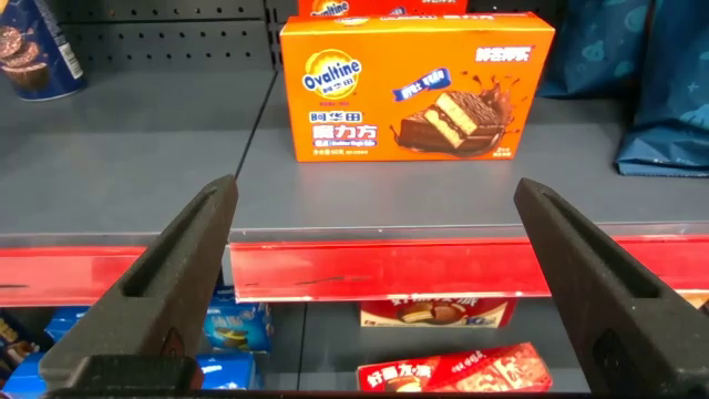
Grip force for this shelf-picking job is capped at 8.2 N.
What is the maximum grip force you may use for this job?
8.2 N
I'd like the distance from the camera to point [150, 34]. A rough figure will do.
Around 45 cm.
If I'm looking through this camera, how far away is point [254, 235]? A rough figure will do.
Maybe 24 cm.
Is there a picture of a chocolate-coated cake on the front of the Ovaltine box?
Yes, the front of the box shows a chocolate-coated cake.
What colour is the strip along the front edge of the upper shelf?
The strip along the shelf's front edge is red.
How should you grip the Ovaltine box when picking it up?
Gently by its sides, without crushing it.
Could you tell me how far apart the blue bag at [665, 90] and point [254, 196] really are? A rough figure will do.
Approximately 32 cm.
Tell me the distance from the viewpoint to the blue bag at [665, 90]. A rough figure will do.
28 cm, roughly.
